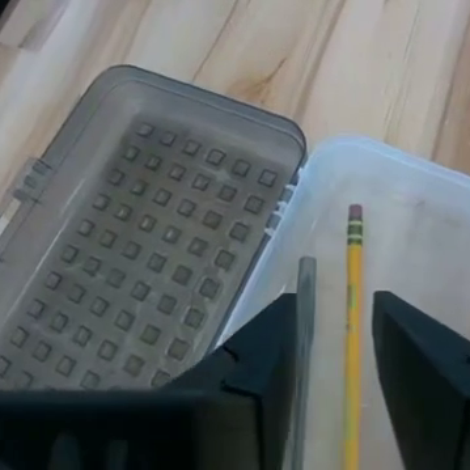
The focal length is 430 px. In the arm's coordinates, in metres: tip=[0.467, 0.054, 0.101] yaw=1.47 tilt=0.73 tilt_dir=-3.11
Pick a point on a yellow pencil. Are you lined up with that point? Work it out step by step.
Yellow pencil: pixel (354, 326)
Where the gripper would land if it went straight down: (346, 355)
Gap right in the image: about 0.004 m
Gap up in the image: about 0.013 m
Image right, in the arm's axes = (cos(yaw), sin(yaw)) = (cos(1.47), sin(1.47)) = (0.101, 0.995)
Image up, in the arm's axes = (-sin(yaw), cos(yaw)) = (-0.995, 0.101)
Move = gap right * image right + gap up * image up = 0.004 * (0.101, 0.995) + 0.013 * (-0.995, 0.101) = (-0.013, 0.005) m
Target = tip + move = (0.467, 0.054) + (-0.013, 0.005) = (0.454, 0.059) m
Distance to move = sqrt((-0.013)^2 + 0.005^2) = 0.014 m
Lined up (within 0.02 m)? 0.014 < 0.02, so yes
